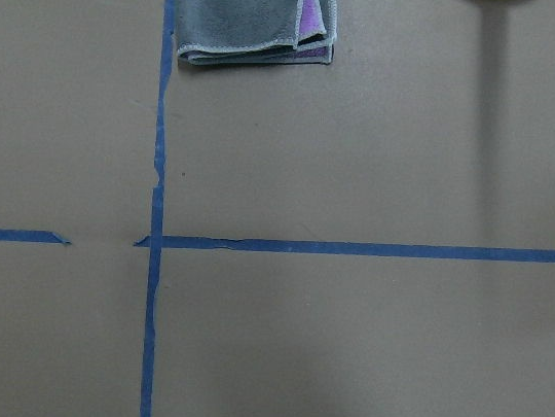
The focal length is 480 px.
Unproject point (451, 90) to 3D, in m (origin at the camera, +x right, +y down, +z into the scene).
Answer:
(0.145, -0.098, 0.394)

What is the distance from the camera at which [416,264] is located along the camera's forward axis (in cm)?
38.6

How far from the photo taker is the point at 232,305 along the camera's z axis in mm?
394

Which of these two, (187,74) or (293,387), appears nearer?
(293,387)

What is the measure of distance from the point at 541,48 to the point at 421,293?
0.225m

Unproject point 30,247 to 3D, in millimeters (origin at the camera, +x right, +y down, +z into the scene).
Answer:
(-212, 34, 410)

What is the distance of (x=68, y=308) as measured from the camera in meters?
0.404

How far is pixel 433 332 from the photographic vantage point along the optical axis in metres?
0.381

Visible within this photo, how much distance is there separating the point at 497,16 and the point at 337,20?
0.437 feet

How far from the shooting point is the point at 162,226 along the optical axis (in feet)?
1.324

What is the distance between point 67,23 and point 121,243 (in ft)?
0.654

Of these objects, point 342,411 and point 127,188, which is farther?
point 127,188

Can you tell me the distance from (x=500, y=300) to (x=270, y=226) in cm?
19.5

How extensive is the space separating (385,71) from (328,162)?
0.295 ft

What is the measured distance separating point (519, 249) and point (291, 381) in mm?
214

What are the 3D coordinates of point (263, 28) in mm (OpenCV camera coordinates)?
(-11, -148, 394)

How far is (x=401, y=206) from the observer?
1.280ft

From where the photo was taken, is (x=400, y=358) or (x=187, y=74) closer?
(x=400, y=358)

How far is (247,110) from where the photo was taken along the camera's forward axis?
0.406 m

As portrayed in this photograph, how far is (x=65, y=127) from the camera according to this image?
416 millimetres

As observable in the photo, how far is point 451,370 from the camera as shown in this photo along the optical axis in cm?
37.7
